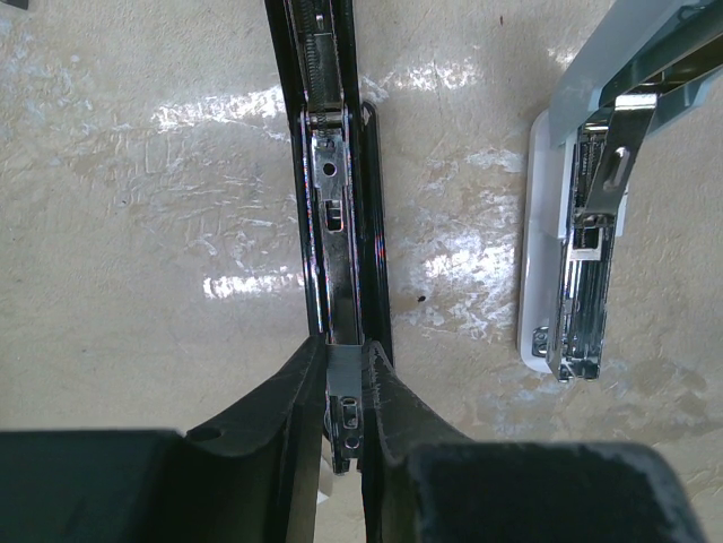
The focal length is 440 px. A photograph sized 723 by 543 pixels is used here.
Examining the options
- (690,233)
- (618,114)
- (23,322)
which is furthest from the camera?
(23,322)

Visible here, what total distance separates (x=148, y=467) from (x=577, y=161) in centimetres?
14.2

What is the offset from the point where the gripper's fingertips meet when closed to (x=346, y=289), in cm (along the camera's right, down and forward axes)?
(0.1, -2.0, 0.1)

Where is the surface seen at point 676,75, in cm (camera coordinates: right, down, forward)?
(7.4, -4.8, 10.5)

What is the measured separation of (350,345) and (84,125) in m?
0.135

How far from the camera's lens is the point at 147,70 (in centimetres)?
16.3

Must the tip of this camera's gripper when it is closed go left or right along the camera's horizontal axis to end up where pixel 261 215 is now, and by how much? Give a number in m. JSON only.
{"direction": "left", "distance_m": 0.035}

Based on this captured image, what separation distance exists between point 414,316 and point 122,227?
128 mm

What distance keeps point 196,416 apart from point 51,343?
75 mm

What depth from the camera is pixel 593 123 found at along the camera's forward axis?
0.125 meters

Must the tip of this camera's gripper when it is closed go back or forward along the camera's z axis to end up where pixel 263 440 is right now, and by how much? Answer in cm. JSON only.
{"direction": "back", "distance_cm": 8.3}

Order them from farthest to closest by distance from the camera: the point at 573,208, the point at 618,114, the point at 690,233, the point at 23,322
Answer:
the point at 23,322, the point at 690,233, the point at 573,208, the point at 618,114

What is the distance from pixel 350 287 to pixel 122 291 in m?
0.111

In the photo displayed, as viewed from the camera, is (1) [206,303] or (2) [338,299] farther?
(1) [206,303]

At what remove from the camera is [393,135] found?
16.5 centimetres

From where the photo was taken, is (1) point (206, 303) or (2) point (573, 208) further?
(1) point (206, 303)

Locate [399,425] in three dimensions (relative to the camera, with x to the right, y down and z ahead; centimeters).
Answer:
(0.5, 2.6, 7.7)

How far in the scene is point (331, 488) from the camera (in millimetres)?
221

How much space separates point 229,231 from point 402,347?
3.49 inches

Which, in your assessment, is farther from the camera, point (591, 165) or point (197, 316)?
point (197, 316)

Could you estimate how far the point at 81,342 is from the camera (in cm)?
20.2

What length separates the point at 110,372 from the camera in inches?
8.13

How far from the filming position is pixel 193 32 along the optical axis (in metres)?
0.158

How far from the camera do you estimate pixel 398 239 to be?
0.585 feet

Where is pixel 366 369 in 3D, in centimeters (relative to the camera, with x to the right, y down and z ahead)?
(-0.1, 2.3, 11.0)

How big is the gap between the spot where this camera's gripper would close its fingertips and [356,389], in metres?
0.020

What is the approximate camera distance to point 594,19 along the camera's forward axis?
0.149 m
